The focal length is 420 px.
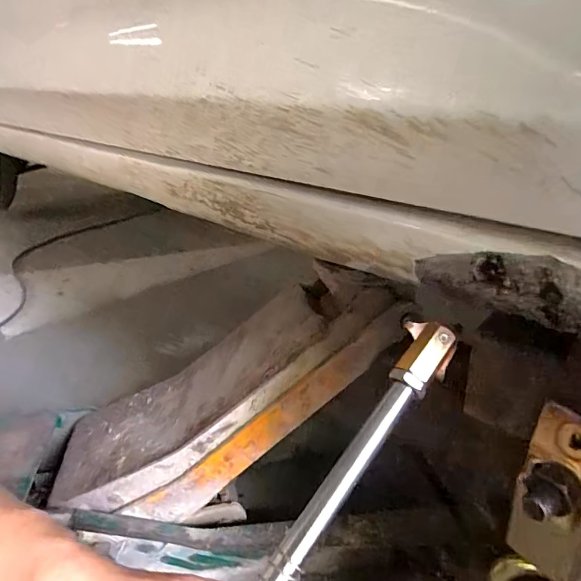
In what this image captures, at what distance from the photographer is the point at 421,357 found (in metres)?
0.266

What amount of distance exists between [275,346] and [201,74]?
0.255m

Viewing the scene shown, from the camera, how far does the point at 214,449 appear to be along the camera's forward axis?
0.412 m

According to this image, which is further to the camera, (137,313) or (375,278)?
(137,313)

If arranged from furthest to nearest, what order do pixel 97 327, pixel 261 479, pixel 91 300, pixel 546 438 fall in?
pixel 91 300 > pixel 97 327 > pixel 261 479 > pixel 546 438

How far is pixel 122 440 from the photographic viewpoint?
1.433 feet

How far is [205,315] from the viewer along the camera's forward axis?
3.128ft

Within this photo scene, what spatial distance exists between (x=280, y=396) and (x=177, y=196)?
0.253 meters

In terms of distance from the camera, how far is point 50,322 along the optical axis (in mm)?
947

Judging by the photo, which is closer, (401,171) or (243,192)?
(401,171)

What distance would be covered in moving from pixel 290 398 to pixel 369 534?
17.4 centimetres

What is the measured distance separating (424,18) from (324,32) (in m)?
0.081

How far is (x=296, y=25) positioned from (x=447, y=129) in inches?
5.41

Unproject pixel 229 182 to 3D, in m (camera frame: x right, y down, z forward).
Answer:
(-0.058, -0.103, 0.401)

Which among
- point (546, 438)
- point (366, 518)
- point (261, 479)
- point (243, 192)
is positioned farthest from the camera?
point (261, 479)

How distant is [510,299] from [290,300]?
0.268 meters

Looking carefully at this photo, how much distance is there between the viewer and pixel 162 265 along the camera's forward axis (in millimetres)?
1233

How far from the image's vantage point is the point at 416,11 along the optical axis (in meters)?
0.218

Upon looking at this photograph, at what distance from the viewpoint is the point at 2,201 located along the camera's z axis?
4.413 ft

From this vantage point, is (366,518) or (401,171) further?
(366,518)

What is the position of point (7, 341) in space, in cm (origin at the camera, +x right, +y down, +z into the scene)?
(-57.6, 10.5, 85.2)

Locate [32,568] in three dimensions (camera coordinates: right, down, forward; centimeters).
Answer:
(-13.1, 14.1, 21.2)

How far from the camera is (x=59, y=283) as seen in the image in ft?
3.623
